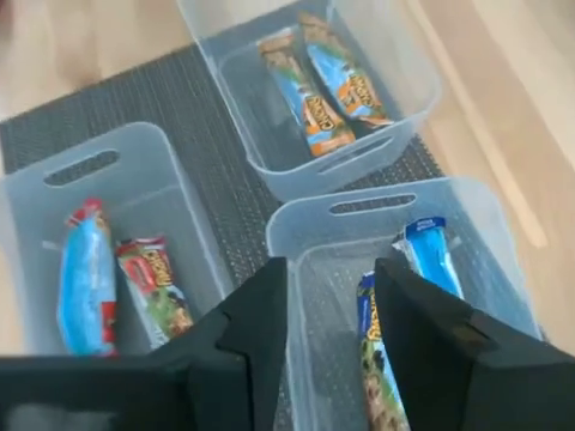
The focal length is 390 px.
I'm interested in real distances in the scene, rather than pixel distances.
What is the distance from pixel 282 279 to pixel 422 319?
3.2 cm

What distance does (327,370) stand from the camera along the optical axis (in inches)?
10.84

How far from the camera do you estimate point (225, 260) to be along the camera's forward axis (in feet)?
1.022

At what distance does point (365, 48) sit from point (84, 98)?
0.277 metres

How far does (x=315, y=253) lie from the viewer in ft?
0.999

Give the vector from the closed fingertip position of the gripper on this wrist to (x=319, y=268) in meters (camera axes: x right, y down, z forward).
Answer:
(0.012, 0.022, 0.192)

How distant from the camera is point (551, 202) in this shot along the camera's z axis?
298 millimetres

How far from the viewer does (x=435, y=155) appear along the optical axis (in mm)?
323

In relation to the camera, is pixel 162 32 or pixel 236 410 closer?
pixel 236 410

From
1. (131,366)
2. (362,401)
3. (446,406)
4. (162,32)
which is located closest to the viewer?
(131,366)

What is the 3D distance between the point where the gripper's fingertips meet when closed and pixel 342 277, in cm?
19.2

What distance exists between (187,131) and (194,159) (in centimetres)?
3.1

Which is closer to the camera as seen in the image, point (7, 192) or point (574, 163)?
point (7, 192)

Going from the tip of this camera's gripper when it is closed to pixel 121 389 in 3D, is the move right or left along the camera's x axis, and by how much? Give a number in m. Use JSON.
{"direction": "left", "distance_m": 0.028}

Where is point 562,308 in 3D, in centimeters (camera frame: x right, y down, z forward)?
(19.7, 6.7, 27.1)

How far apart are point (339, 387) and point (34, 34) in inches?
18.48

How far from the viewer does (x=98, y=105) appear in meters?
0.378

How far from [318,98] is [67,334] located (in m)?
0.264

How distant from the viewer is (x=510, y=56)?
1.137 ft

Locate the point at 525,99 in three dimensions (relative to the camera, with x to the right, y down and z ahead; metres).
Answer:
(0.207, -0.101, 0.331)

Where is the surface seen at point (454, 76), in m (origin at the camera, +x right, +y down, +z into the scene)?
(0.151, -0.126, 0.347)

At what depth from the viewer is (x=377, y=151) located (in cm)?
29.9

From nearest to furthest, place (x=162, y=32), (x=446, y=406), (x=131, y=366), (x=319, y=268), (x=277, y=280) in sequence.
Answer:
(x=131, y=366) → (x=446, y=406) → (x=277, y=280) → (x=319, y=268) → (x=162, y=32)

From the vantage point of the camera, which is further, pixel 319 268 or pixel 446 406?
pixel 319 268

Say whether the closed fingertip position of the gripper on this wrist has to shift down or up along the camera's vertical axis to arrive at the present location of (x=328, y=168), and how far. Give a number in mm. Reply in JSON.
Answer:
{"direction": "up", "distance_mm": 54}

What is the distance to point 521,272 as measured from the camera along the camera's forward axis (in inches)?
11.15

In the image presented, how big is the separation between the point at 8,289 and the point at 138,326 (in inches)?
4.76
